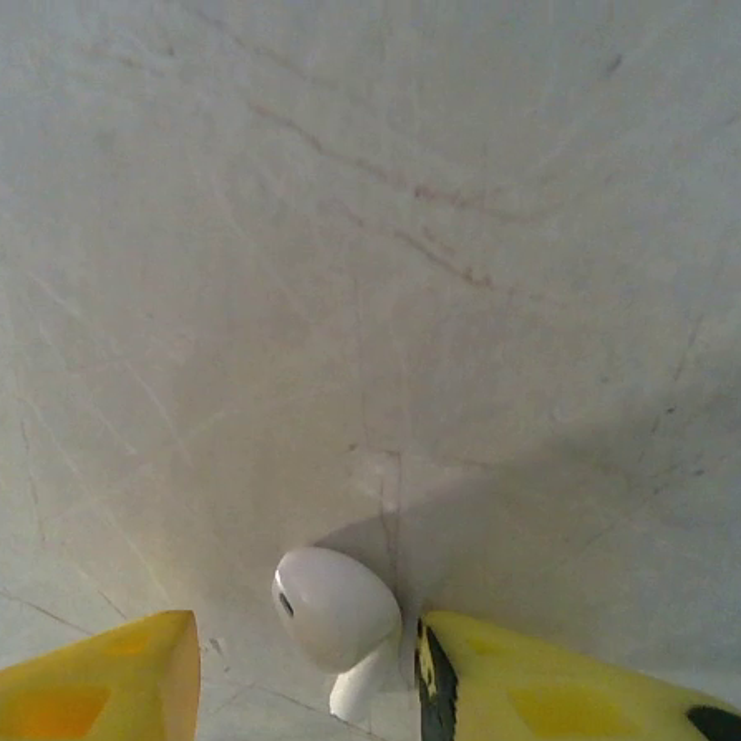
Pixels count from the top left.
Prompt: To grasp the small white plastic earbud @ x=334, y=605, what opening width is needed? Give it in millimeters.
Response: Close to 14 mm.

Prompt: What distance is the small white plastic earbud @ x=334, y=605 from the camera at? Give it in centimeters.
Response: That's 8.6 cm.

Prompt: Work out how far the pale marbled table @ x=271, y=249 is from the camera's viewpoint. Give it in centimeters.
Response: Roughly 7.1 cm from the viewpoint.

